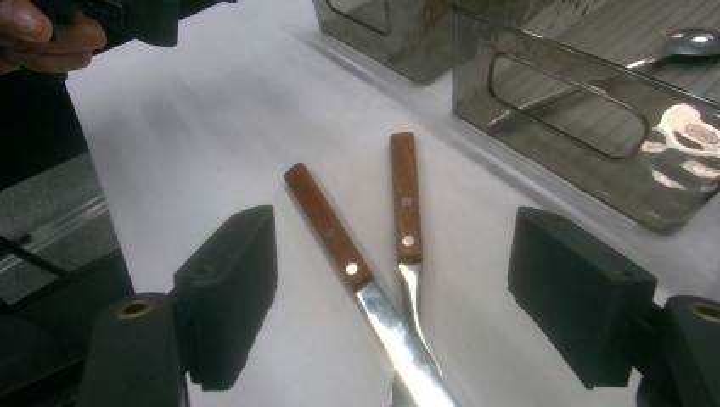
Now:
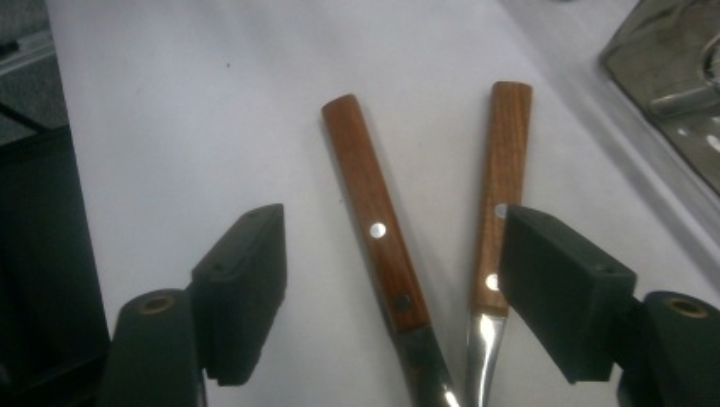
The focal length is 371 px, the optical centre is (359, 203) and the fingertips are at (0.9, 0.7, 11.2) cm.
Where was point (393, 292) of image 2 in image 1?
[345, 264]
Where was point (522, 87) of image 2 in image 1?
[406, 134]
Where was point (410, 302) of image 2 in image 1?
[356, 267]
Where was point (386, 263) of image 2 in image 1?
[337, 248]
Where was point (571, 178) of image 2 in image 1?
[451, 178]
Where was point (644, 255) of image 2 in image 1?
[508, 210]
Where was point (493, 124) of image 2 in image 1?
[393, 158]
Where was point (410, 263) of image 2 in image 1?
[354, 247]
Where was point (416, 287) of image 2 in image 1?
[361, 259]
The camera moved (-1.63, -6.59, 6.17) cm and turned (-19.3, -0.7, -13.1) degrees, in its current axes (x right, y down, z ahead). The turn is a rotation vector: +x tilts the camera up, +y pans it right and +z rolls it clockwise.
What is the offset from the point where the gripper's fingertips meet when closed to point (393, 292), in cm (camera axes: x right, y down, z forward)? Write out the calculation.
Same point in image 1: (345, 264)
Lens distortion: small
With the camera's turn undone = (345, 264) rotated by (19.3, 0.7, 13.1) degrees = (350, 135)
Disparity in y = 135 - 292 = -157 px
Pixels from centre = 135 - 203 = -68 px
Depth = (focal length · move down - pixels from centre · move ahead) / disparity = (371 · (-6.59) - (-68) · 6.17) / (-157) = (-2444.89 - (-419.56)) / (-157) = -2025.33 / (-157) = 12.9 cm
Right of the camera = (x - centre x) · depth / focal length = (393 - 359) · 12.9 / 371 = 1.2 cm
Down from the camera = (y - centre y) · depth / focal length = (292 - 203) · 12.9 / 371 = 3.1 cm
From the fingertips = (right, down, depth) - fingertips = (1.2, 3.1, 12.9) - (0.9, 0.7, 11.2) = (0.3, 2.4, 1.7) cm
Between the fingers? no
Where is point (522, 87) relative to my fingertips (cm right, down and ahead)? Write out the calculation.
Same point in image 1: (406, 134)
Lens distortion: small
With the camera's turn undone = (406, 134) rotated by (19.3, 0.7, 13.1) degrees = (449, 7)
Disparity in y = 7 - 87 = -80 px
Pixels from centre = 7 - 203 = -196 px
Depth = (focal length · move down - pixels from centre · move ahead) / disparity = (371 · (-6.59) - (-196) · 6.17) / (-80) = (-2444.89 - (-1209.32)) / (-80) = -1235.57 / (-80) = 15.4 cm
Right of the camera = (x - centre x) · depth / focal length = (522 - 359) · 15.4 / 371 = 6.8 cm
Down from the camera = (y - centre y) · depth / focal length = (87 - 203) · 15.4 / 371 = -4.8 cm
From the fingertips = (right, down, depth) - fingertips = (6.8, -4.8, 15.4) - (0.9, 0.7, 11.2) = (5.9, -5.5, 4.2) cm
Between the fingers? no
